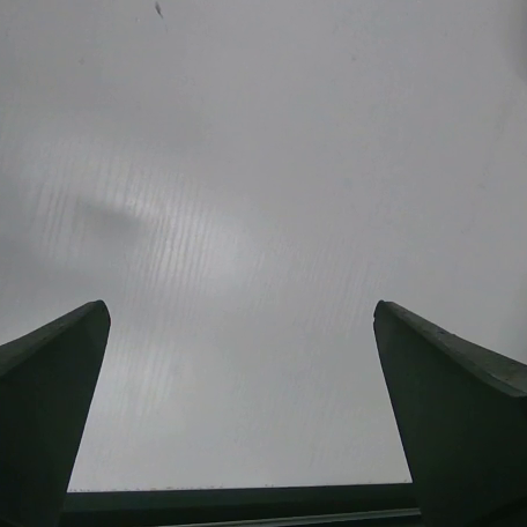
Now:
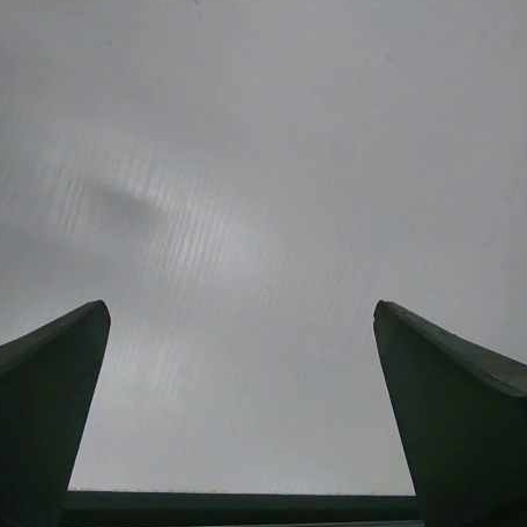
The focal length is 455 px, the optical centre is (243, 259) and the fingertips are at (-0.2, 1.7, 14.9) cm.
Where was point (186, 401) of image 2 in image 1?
[178, 400]
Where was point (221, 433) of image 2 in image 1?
[214, 431]
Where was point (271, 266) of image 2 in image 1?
[253, 266]
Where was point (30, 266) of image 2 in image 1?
[17, 279]
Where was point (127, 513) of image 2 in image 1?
[126, 513]
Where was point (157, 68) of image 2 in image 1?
[128, 81]
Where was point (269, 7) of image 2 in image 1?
[234, 16]
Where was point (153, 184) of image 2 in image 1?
[132, 192]
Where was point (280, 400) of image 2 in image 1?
[271, 396]
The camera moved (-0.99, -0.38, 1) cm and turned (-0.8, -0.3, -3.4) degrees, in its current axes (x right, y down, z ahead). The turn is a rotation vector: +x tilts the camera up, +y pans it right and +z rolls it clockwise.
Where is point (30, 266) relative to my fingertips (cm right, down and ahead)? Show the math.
Match in image 1: (17, 279)
Lens distortion: small
Corrected for the turn = (17, 279) rotated by (0.8, 0.3, 3.4) degrees = (19, 259)
Disparity in x = 19 - 30 = -11 px
Pixels from centre = 19 - 243 = -224 px
Depth = (focal length × move right - pixels from centre × move ahead) / disparity = (455 × (-0.99) - (-224) × 1) / (-11) = (-450.45 - (-224)) / (-11) = -226.45 / (-11) = 20.6 cm
Right of the camera = (x - centre x) × depth / focal length = (30 - 243) × 20.6 / 455 = -9.6 cm
Down from the camera = (y - centre y) × depth / focal length = (266 - 259) × 20.6 / 455 = 0.3 cm
Offset = (right, down, depth) - fingertips = (-9.6, 0.3, 20.6) - (-0.2, 1.7, 14.9) = (-9.4, -1.4, 5.7) cm
Is that point where the fingertips would close? no
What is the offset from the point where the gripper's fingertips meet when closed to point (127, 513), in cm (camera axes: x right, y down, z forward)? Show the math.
Match in image 1: (126, 513)
Lens distortion: small
Corrected for the turn = (126, 513) rotated by (0.8, 0.3, 3.4) degrees = (115, 497)
Disparity in y = 497 - 513 = -16 px
Pixels from centre = 497 - 259 = 238 px
Depth = (focal length × move down - pixels from centre × move ahead) / disparity = (455 × (-0.38) - 238 × 1) / (-16) = (-172.9 - 238) / (-16) = -410.9 / (-16) = 25.7 cm
Right of the camera ≈ -6.6 cm
Down from the camera ≈ 14.5 cm
Offset = (right, down, depth) - fingertips = (-6.6, 14.5, 25.7) - (-0.2, 1.7, 14.9) = (-6.4, 12.8, 10.8) cm
Is that point where the fingertips would close? no
